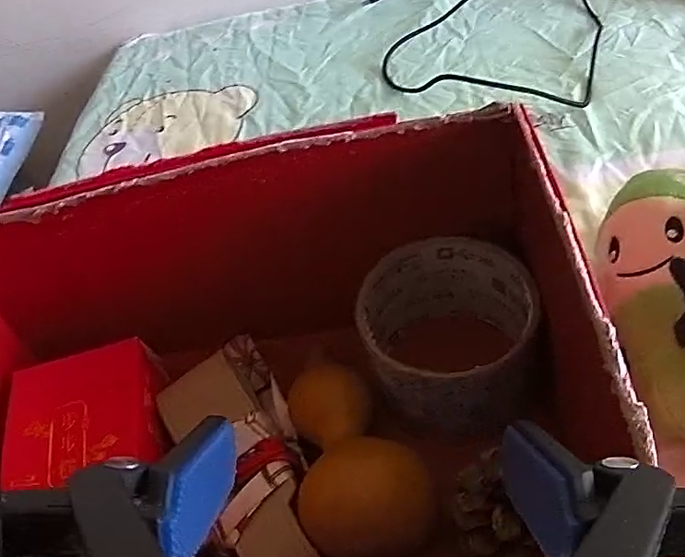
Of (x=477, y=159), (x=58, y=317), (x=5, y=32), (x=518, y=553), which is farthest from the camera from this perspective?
(x=5, y=32)

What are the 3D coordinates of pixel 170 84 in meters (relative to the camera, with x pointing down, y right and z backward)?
(-0.173, -0.155, -0.587)

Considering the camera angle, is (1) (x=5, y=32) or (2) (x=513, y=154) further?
(1) (x=5, y=32)

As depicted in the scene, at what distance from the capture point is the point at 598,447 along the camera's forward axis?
0.699 ft

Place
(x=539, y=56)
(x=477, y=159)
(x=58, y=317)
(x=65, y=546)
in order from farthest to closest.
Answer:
(x=539, y=56), (x=58, y=317), (x=477, y=159), (x=65, y=546)

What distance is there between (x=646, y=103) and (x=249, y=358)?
32.8 cm

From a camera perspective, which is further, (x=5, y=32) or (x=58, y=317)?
(x=5, y=32)

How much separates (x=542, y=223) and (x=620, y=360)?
0.264ft

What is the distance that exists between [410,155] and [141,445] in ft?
0.580

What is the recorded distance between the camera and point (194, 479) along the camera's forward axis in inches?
4.12

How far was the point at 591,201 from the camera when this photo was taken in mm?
399

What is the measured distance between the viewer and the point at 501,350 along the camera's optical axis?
1.122 ft

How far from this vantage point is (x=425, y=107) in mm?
492

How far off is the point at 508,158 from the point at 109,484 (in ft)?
0.787

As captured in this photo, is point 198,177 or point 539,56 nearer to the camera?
point 198,177

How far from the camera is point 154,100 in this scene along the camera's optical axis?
0.573m

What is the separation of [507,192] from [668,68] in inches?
10.66

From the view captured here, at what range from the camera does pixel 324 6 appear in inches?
24.56

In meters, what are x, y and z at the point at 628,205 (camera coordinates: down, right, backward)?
(-0.035, 0.136, -0.307)

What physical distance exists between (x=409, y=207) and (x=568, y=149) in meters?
0.179

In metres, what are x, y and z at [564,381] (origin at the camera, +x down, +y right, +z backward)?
(0.042, 0.089, -0.265)

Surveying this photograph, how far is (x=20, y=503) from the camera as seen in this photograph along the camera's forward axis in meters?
0.085

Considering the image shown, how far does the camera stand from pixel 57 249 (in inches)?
12.40
